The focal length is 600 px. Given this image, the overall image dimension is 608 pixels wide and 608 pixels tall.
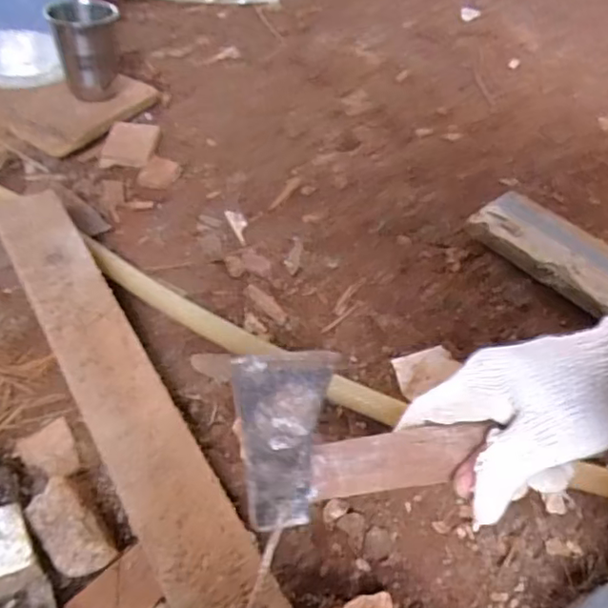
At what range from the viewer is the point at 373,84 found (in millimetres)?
772

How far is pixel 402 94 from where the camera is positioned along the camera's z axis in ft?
2.535

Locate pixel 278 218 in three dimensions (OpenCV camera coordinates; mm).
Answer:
(-26, -88, 621)

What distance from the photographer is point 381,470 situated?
13.51 inches

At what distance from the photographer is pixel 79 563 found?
1.170 ft

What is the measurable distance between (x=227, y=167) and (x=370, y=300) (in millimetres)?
236

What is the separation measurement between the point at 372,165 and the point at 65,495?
0.470 m

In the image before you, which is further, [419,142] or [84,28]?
[419,142]

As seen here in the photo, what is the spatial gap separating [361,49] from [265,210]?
34.8cm

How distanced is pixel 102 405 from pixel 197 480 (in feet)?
0.285

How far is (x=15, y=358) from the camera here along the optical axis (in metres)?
0.480

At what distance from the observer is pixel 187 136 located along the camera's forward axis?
0.701 m

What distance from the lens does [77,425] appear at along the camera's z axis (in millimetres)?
440

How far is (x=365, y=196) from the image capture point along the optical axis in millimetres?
641

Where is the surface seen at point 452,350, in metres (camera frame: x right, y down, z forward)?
(0.127, 0.040, 0.518)

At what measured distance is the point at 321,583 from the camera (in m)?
0.376

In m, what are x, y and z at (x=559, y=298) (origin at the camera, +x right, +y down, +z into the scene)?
(0.238, -0.005, 0.563)

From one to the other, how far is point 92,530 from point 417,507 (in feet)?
0.704

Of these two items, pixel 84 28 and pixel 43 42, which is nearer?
pixel 84 28

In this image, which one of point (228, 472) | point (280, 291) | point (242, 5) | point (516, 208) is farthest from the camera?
point (242, 5)

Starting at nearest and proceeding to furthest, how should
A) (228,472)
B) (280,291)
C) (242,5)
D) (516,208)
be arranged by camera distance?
(228,472) < (280,291) < (516,208) < (242,5)

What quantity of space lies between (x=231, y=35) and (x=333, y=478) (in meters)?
0.709
